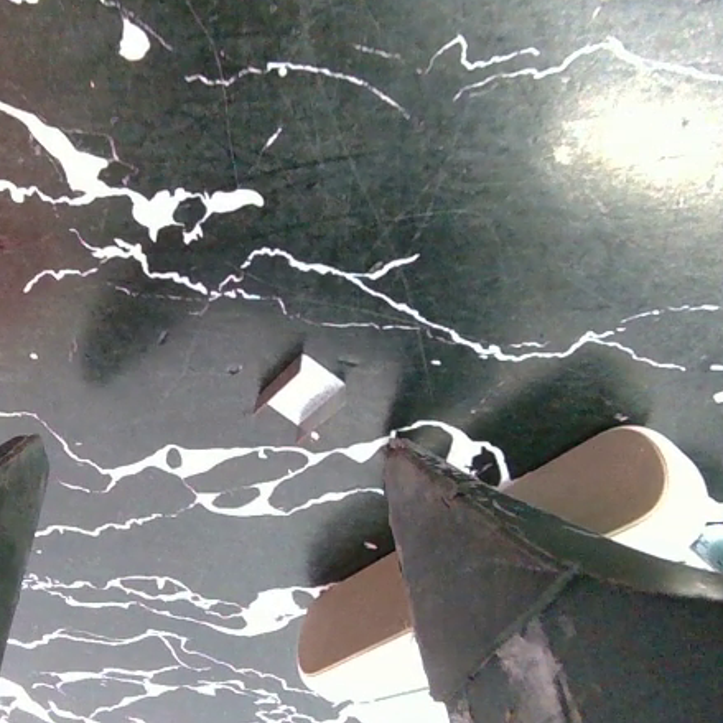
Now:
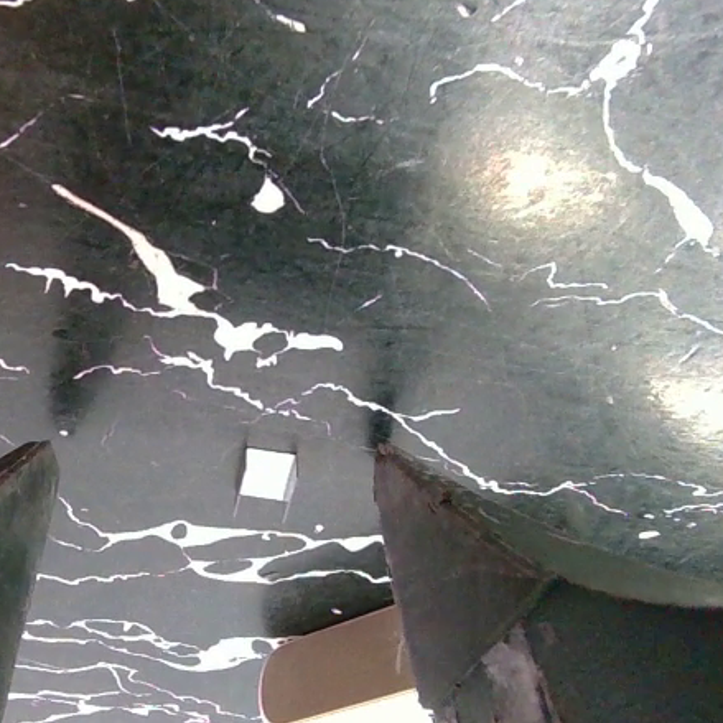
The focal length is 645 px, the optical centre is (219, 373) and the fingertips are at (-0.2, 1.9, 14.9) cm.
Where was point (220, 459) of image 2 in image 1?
[185, 363]
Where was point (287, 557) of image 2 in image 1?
[293, 478]
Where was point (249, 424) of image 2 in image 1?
[200, 314]
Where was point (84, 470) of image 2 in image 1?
[64, 396]
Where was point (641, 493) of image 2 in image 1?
[694, 335]
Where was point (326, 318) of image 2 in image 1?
[235, 169]
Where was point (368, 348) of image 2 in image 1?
[290, 196]
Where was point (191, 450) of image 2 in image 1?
[154, 356]
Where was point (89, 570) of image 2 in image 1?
[104, 516]
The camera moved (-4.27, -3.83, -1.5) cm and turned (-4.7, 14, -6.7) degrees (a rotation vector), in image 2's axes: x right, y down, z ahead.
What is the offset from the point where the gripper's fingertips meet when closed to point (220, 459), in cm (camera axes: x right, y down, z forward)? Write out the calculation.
Same point in image 1: (185, 363)
Lens distortion: small
Corrected for the turn = (185, 363) rotated by (4.7, -14, 6.7) degrees = (26, 294)
Parallax in x = 26 - 220 = -194 px
Pixels from centre = 26 - 219 = -193 px
Depth = (focal length × move right - pixels from centre × move ahead) / parallax = (645 × (-4.27) - (-193) × (-1.5)) / (-194) = (-2754.15 - 289.5) / (-194) = -3043.65 / (-194) = 15.7 cm
Right of the camera = (x - centre x) × depth / focal length = (220 - 219) × 15.7 / 645 = 0.0 cm
Down from the camera = (y - centre y) × depth / focal length = (459 - 373) × 15.7 / 645 = 2.1 cm
Offset = (right, down, depth) - fingertips = (0.0, 2.1, 15.7) - (-0.2, 1.9, 14.9) = (0.2, 0.2, 0.8) cm
Between the fingers? yes
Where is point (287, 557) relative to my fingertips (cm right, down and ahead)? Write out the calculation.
Same point in image 1: (293, 478)
Lens distortion: small
Corrected for the turn = (293, 478) rotated by (4.7, -14, 6.7) degrees = (125, 423)
Parallax in x = 125 - 287 = -162 px
Pixels from centre = 125 - 219 = -94 px
Depth = (focal length × move right - pixels from centre × move ahead) / parallax = (645 × (-4.27) - (-94) × (-1.5)) / (-162) = (-2754.15 - 141) / (-162) = -2895.15 / (-162) = 17.9 cm
Right of the camera = (x - centre x) × depth / focal length = (287 - 219) × 17.9 / 645 = 1.9 cm
Down from the camera = (y - centre y) × depth / focal length = (557 - 373) × 17.9 / 645 = 5.1 cm
Offset = (right, down, depth) - fingertips = (1.9, 5.1, 17.9) - (-0.2, 1.9, 14.9) = (2.1, 3.2, 3.0) cm
Between the fingers? no
